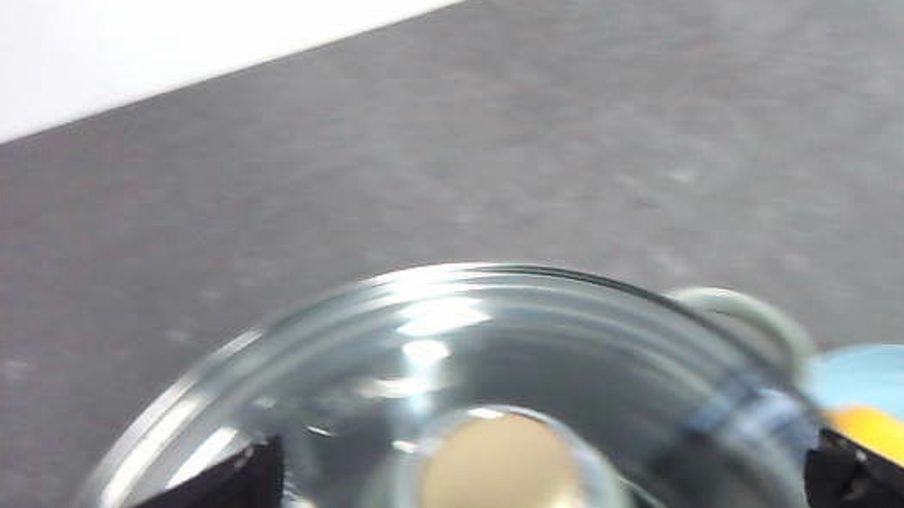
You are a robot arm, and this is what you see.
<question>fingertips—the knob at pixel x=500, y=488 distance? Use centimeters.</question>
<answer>It's 4.9 cm.</answer>
